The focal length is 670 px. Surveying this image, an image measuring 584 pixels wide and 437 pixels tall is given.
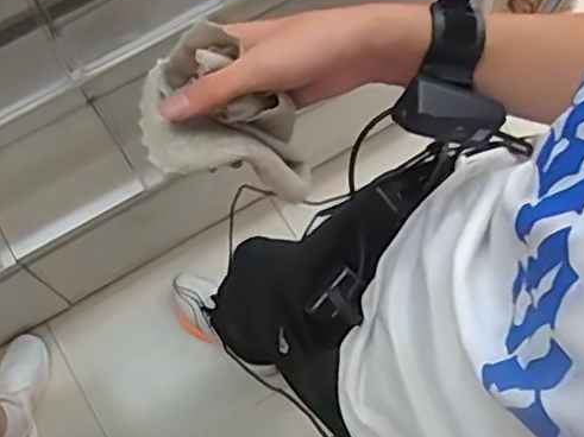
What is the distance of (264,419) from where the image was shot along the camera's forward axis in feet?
4.662

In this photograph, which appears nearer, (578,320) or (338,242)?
(578,320)

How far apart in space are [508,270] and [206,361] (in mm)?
1159

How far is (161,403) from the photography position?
1.431m

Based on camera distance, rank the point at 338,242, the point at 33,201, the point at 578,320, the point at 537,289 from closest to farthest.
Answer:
the point at 578,320 → the point at 537,289 → the point at 338,242 → the point at 33,201

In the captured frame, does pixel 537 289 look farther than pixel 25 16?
No

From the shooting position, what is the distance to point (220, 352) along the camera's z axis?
149.9 centimetres

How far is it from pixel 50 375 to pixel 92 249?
0.309 m

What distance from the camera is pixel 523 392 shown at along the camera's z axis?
0.880 feet

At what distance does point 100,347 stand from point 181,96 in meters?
1.144

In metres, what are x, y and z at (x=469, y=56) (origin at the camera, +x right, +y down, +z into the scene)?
(0.114, -0.104, 0.445)

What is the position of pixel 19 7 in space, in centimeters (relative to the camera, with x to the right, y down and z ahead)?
(-52.3, -40.2, 127.5)

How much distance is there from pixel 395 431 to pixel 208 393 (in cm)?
102.2

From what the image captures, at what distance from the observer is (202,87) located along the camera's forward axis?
40.7 cm

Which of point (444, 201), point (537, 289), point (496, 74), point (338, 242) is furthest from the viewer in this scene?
point (338, 242)

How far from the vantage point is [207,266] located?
1.472 metres

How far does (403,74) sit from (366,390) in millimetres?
243

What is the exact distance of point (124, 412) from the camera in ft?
4.618

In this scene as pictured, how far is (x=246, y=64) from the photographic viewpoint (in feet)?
1.330

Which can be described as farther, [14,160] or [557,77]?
[14,160]

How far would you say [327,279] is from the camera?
0.594 m

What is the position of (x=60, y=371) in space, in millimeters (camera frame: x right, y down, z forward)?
(-500, 330, 1394)

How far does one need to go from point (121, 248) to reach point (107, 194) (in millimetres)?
420
